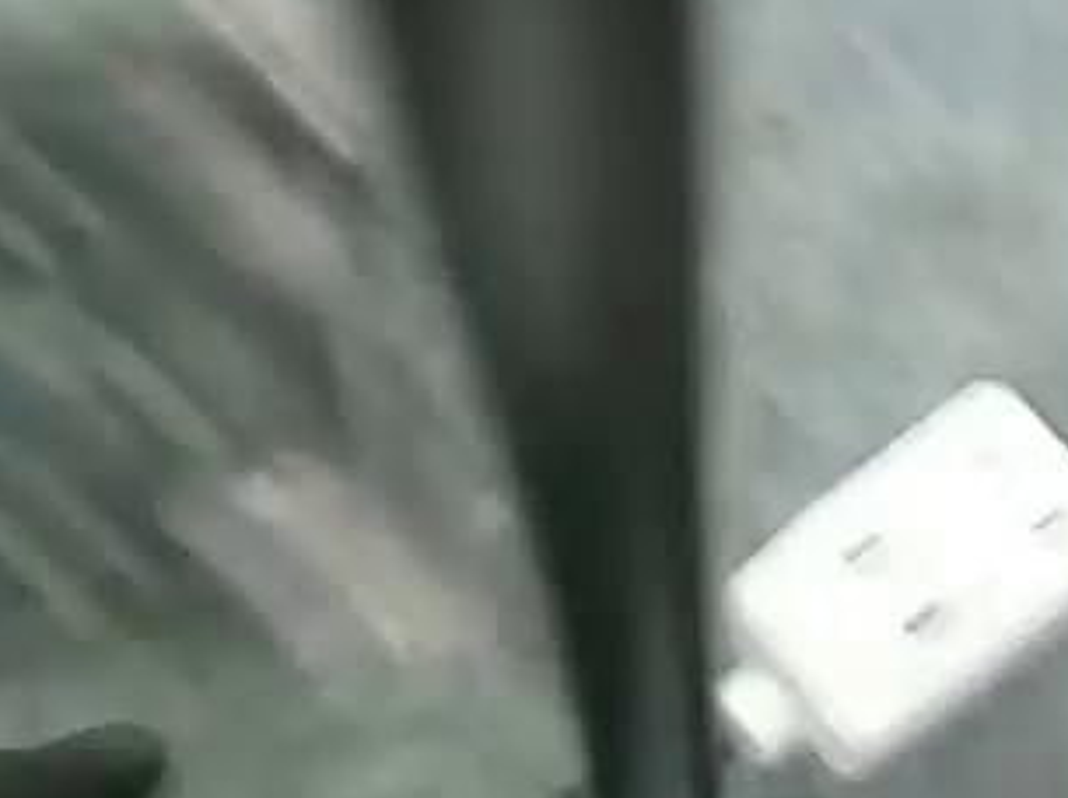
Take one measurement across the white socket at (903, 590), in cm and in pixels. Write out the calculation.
True size ≈ 3.2 cm
Edge pixels: (826, 492), (984, 692)
Size in the image = √((984 − 826)² + (692 − 492)²) = 255 px
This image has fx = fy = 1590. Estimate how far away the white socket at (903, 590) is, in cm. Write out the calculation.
Distance = focal length × true size / size in the image = 1590 × 3.2 / 255 = 20.0 cm
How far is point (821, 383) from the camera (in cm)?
23.1
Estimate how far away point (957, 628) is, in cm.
19.8
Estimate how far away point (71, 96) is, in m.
0.24
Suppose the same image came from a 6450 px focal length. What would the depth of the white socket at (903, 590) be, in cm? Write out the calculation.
Distance = focal length × true size / size in the image = 6450 × 3.2 / 255 = 80.9 cm
